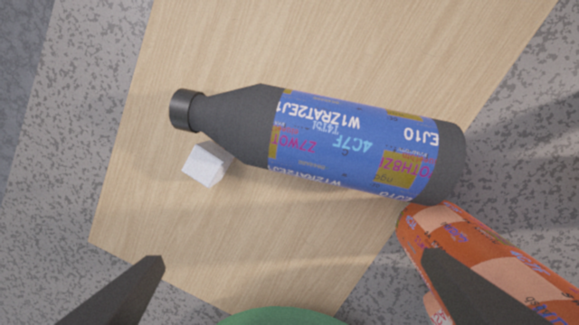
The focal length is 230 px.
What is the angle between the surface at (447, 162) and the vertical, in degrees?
79
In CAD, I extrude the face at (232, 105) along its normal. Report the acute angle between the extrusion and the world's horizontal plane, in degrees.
53
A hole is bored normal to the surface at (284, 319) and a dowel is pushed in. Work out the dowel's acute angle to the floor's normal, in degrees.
11
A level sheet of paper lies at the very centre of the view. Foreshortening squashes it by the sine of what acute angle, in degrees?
75
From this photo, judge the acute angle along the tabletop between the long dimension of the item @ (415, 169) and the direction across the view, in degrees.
12
